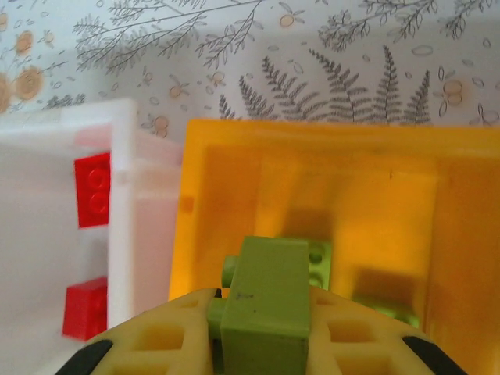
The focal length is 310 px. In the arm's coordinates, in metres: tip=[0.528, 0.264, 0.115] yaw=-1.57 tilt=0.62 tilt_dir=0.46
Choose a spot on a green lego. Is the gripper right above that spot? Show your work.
Green lego: pixel (266, 301)
Spot straight below the gripper: (301, 263)
Error right in the image ≈ 0.010 m (measured in the arm's xy plane; from this camera angle, the point appears left of the landing spot)
Error up in the image ≈ 0.007 m (measured in the arm's xy plane; from this camera angle, the point appears below the landing spot)
Image right, in the arm's axes = (cos(yaw), sin(yaw)) = (cos(-1.57), sin(-1.57)) = (0.001, -1.000)
Image up, in the arm's axes = (-sin(yaw), cos(yaw)) = (1.000, 0.001)
Move = error right × image right + error up × image up = 0.010 × (0.001, -1.000) + 0.007 × (1.000, 0.001) = (0.007, -0.010) m
New position = tip + move = (0.528, 0.264) + (0.007, -0.010) = (0.535, 0.254) m
Length of the move = √(0.007² + (-0.010)²) = 0.012 m
Lined up (within 0.02 m)? 0.012 < 0.02, so yes
